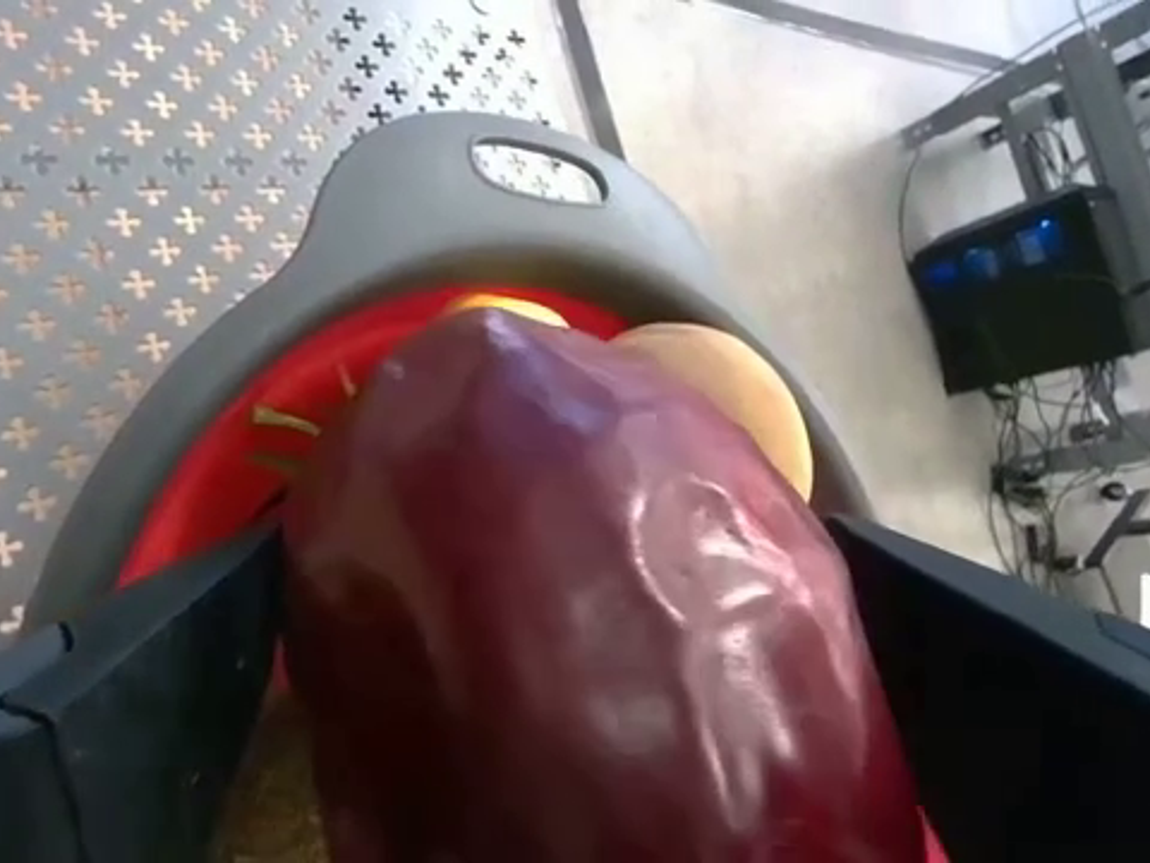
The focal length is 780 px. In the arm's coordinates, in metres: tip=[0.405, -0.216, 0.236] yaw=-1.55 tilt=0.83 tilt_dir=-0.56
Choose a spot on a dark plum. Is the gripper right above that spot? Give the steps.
Dark plum: pixel (600, 602)
Going straight down, the gripper lands at: (574, 560)
Offset right in the image ≈ -0.019 m (as if seen from straight overhead; perspective puts the point's pixel right of the landing spot)
Offset up in the image ≈ -0.010 m
Image right, in the arm's axes = (cos(yaw), sin(yaw)) = (cos(-1.55), sin(-1.55)) = (0.021, -1.000)
Image up, in the arm's axes = (-sin(yaw), cos(yaw)) = (1.000, 0.021)
Move = offset right · image right + offset up · image up = -0.019 · (0.021, -1.000) + (-0.010) · (1.000, 0.021) = (-0.010, 0.019) m
Target = tip + move = (0.405, -0.216) + (-0.010, 0.019) = (0.395, -0.197) m
Length of the move = √((-0.010)² + 0.019²) = 0.021 m
Lined up (within 0.02 m)? 0.021 ≥ 0.02, so no
